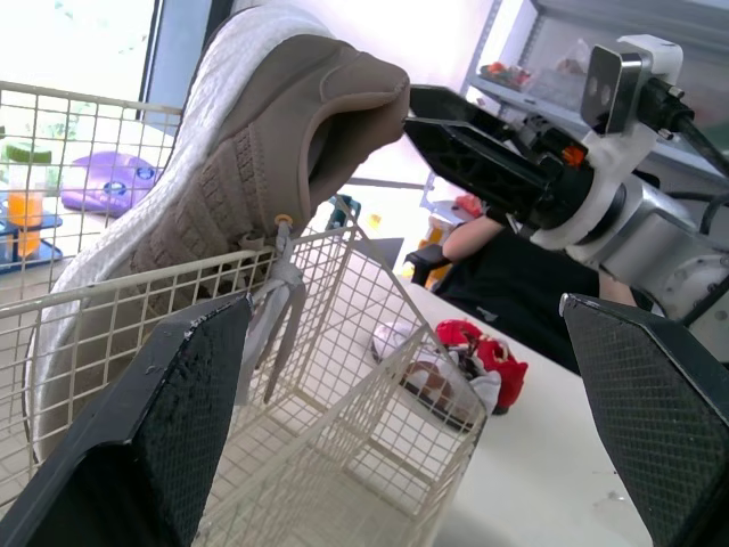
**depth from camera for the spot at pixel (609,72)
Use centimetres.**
20.6 cm

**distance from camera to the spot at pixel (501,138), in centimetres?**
25.1 cm

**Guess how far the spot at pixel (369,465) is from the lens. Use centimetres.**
36.9 cm

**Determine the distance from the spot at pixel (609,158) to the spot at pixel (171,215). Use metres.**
0.217 m

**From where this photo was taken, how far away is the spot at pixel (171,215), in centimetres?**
19.4 cm

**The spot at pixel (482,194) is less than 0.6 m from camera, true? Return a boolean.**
true

